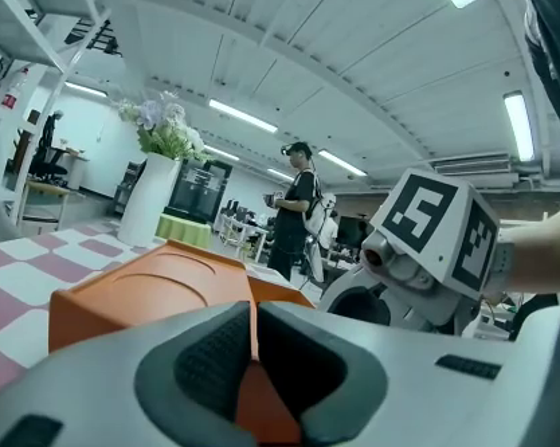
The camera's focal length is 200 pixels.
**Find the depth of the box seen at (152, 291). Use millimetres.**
149

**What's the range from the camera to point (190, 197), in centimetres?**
468

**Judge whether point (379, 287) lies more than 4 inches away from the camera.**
Yep.

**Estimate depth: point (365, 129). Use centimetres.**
313

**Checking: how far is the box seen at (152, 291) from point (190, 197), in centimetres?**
505

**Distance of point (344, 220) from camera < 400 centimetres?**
Nope.

